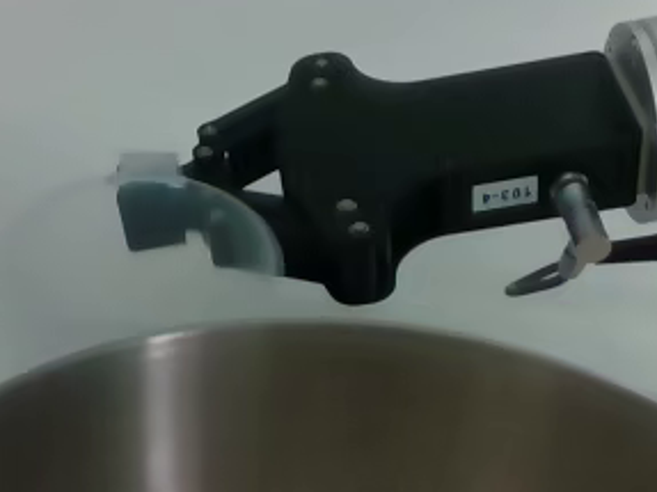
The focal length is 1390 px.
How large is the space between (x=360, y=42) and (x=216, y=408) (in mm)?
342

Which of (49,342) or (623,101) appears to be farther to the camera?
(49,342)

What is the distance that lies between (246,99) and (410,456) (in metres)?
0.28

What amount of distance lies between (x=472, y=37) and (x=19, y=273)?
0.872ft

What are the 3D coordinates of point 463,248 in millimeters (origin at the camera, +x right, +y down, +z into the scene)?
(48, 1, 509)

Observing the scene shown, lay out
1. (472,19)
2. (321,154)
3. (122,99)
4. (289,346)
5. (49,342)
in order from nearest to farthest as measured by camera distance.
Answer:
(289,346) < (321,154) < (49,342) < (122,99) < (472,19)

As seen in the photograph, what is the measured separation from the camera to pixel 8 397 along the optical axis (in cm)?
28.5

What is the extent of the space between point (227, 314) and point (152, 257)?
0.133ft

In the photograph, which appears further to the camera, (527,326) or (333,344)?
(527,326)

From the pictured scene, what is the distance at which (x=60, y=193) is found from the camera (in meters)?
0.51

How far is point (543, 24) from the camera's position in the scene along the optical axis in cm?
66.5

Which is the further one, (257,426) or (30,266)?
(30,266)

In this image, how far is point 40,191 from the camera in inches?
20.17

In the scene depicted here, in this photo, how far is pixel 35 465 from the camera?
295 millimetres

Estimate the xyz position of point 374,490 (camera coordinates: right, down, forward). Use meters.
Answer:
(0.011, 0.058, 0.330)

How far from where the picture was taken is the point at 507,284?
49.1 cm

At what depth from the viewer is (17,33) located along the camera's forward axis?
61.3 cm

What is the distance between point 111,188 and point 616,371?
0.19m

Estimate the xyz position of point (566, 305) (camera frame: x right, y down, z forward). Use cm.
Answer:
(8.0, 2.1, 48.7)

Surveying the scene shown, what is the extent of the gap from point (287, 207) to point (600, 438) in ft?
0.34

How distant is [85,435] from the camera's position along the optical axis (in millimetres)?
303

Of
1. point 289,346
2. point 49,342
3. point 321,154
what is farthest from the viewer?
point 49,342

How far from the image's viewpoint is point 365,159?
1.201ft
